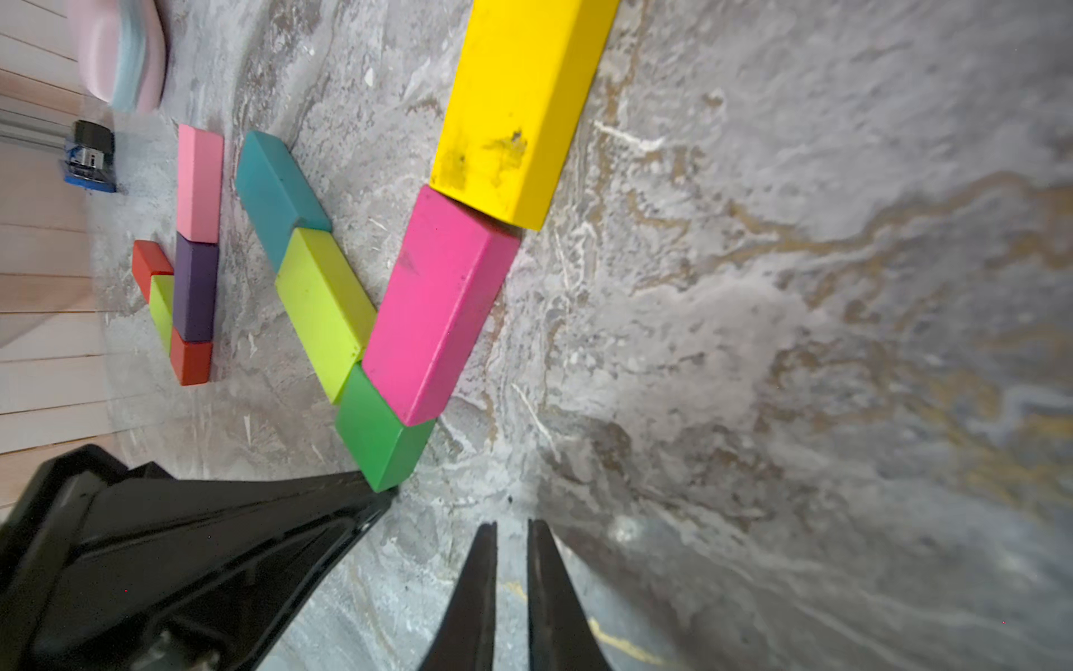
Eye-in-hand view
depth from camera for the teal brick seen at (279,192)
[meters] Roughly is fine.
About 0.15 m.
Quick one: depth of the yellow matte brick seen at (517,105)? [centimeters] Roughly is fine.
About 8 cm.
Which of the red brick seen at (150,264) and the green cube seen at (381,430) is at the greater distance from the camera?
The red brick.
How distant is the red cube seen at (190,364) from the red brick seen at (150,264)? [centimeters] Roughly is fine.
About 11 cm.
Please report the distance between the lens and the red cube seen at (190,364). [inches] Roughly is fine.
About 10 in.
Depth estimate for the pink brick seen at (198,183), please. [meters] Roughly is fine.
About 0.22 m.
